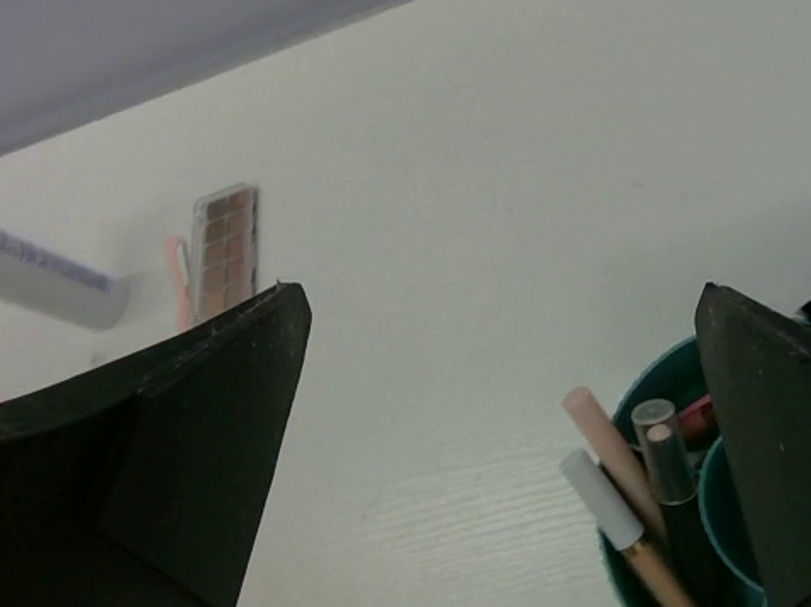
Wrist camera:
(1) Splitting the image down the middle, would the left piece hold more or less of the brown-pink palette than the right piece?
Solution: More.
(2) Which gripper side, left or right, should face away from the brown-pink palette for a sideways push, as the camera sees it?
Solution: Right.
